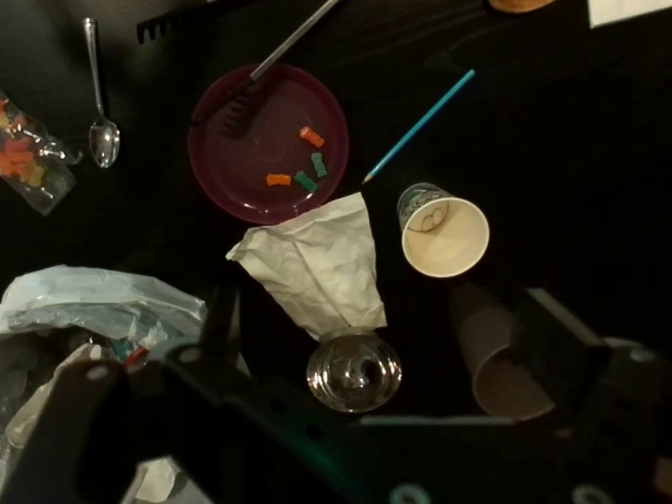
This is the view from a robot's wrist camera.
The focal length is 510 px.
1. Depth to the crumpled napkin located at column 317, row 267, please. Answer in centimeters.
66.0cm.
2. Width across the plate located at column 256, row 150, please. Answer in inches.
7.3in.
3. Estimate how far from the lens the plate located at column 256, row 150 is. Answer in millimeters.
615mm.
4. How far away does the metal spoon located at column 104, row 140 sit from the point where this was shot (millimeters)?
605mm.
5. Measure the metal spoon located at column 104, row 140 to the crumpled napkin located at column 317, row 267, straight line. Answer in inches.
11.9in.
